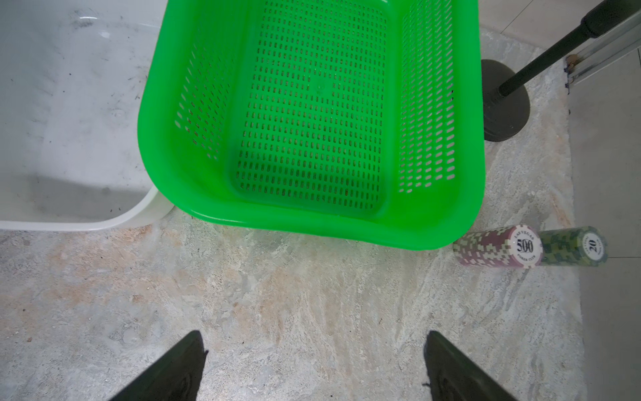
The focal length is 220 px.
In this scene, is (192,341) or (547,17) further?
(547,17)

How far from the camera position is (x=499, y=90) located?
311 mm

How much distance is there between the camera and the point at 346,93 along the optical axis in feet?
0.95

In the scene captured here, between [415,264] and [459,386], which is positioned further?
[415,264]

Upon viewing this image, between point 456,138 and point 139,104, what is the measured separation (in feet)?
1.07

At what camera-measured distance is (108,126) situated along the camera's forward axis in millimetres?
238

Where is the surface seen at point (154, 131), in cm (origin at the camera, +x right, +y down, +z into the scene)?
(-10.5, -5.1, 15.1)

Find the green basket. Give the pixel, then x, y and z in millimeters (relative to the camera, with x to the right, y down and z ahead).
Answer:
(312, 222), at (1, 7, 162)

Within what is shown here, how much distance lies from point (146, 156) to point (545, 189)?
1.563 ft

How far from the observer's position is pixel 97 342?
208mm

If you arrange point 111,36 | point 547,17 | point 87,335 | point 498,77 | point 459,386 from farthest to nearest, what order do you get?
point 547,17 → point 498,77 → point 111,36 → point 87,335 → point 459,386

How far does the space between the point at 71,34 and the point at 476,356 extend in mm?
563

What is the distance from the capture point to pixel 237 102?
26.0 centimetres

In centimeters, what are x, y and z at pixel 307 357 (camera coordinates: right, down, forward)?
(-0.3, 14.0, 23.4)

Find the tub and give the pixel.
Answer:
(87, 222)

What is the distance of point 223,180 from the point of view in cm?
23.8

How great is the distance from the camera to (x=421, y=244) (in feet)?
0.56

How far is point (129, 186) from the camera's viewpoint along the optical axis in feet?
0.77

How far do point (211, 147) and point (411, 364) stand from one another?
301mm
